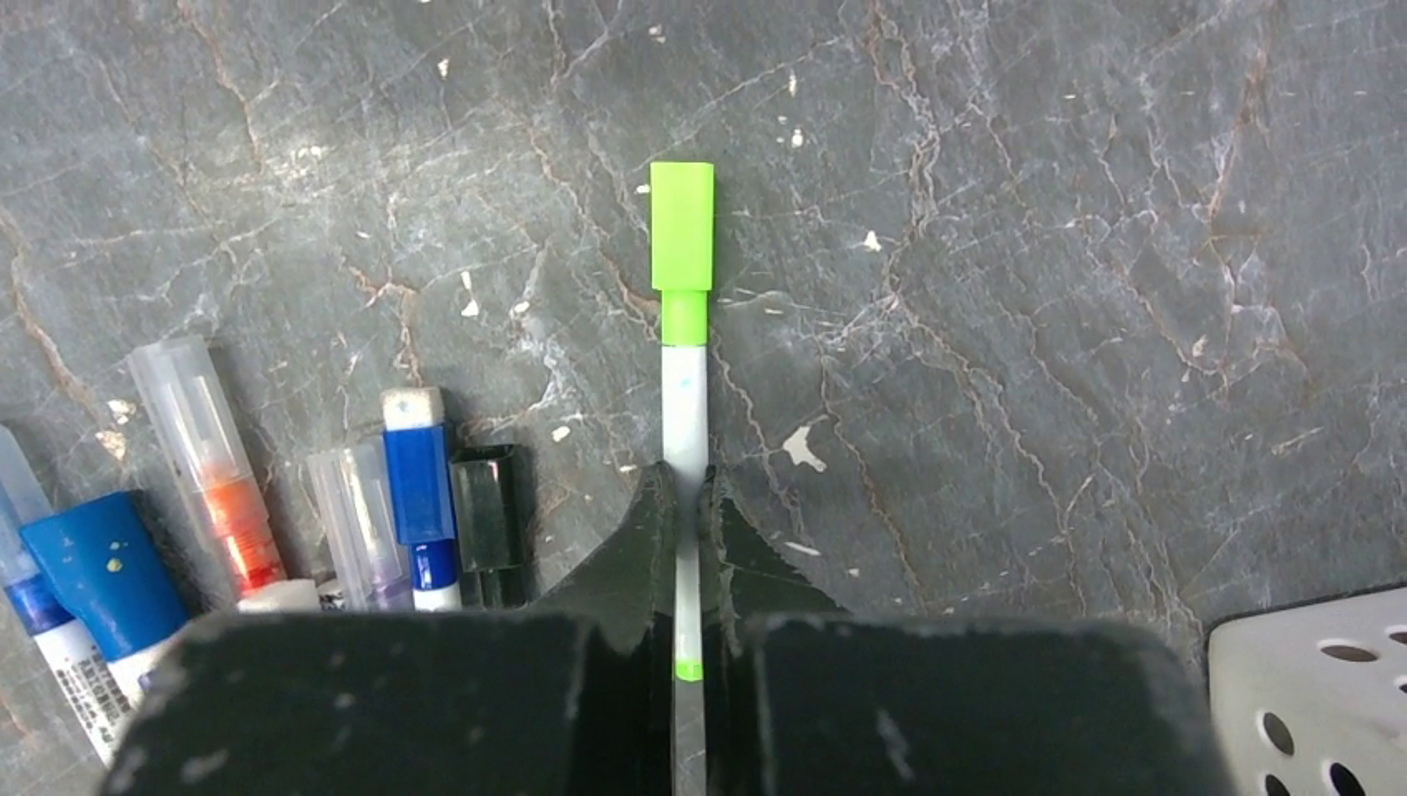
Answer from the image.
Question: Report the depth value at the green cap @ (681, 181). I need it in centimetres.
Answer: 13.5 centimetres

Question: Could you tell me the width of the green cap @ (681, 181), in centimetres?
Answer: 1.1 centimetres

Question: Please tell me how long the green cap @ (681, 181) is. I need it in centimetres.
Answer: 3.5 centimetres

